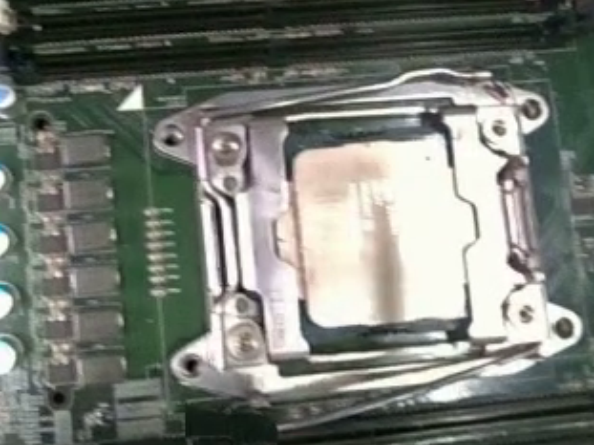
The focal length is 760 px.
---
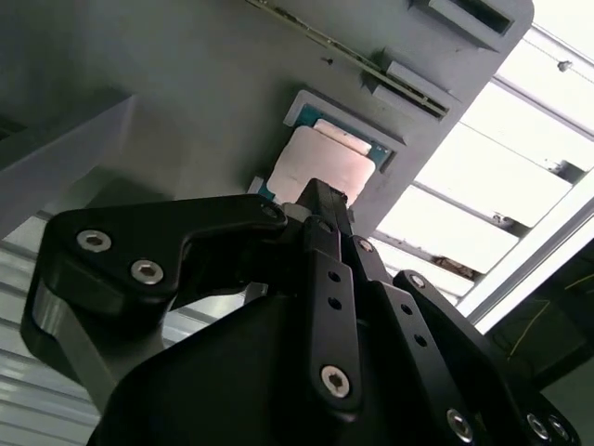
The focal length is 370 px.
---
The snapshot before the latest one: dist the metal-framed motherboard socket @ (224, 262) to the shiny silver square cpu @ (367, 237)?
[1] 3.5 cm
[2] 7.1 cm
[1]
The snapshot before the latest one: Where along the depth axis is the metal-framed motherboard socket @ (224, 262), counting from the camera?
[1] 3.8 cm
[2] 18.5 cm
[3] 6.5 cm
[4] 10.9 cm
[2]
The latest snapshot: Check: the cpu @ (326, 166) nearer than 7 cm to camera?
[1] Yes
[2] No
[2]
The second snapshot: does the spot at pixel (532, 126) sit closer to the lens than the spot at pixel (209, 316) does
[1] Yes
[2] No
[1]
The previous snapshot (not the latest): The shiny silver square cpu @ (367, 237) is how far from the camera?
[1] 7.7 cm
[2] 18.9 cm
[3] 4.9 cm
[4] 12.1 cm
[2]
